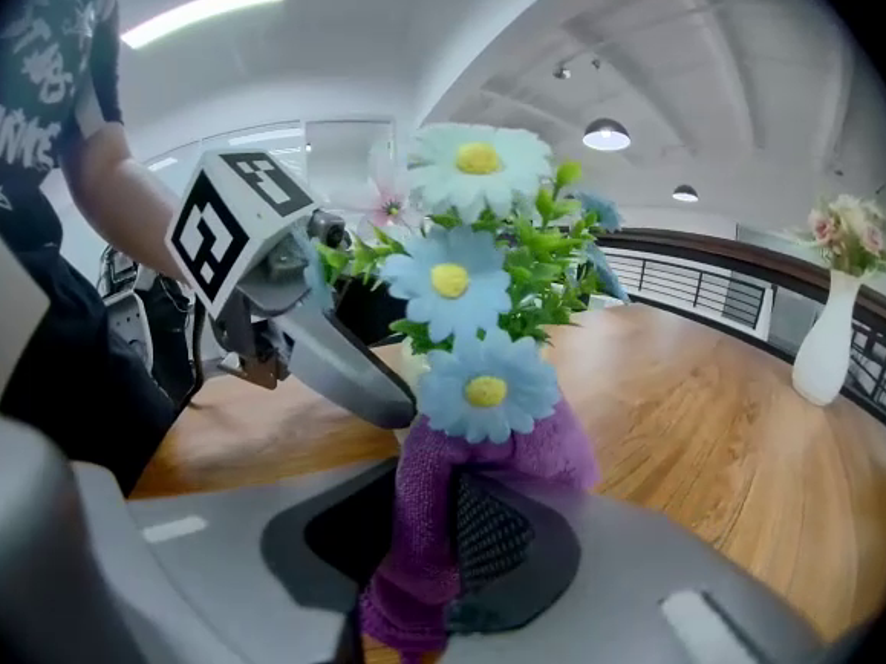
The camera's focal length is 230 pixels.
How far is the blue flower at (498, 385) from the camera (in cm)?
9.7
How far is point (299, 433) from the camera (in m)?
0.180
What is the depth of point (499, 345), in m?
0.090
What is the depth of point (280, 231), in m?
0.101
